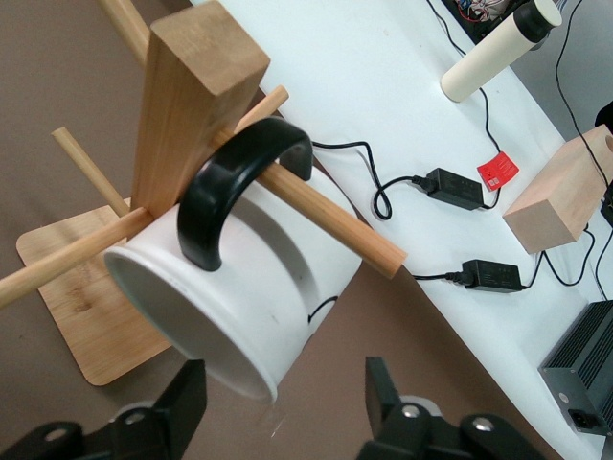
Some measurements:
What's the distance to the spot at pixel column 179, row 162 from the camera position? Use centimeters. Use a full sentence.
From the viewpoint of this photo, the spot at pixel column 179, row 162 is 13.0 cm away.
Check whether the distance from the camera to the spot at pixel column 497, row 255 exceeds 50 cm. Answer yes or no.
Yes.
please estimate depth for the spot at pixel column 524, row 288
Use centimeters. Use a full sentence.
From the lens, the spot at pixel column 524, row 288 is about 66.8 cm away.
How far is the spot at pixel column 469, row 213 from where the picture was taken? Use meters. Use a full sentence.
The distance from the camera to the spot at pixel column 469, row 213 is 0.681 m.
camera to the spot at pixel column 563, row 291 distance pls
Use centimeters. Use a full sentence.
From the lens, the spot at pixel column 563, row 291 is about 74.4 cm away.
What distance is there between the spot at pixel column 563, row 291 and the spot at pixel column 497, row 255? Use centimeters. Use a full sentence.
The Euclidean distance from the spot at pixel column 563, row 291 to the spot at pixel column 497, row 255 measures 19.5 cm.
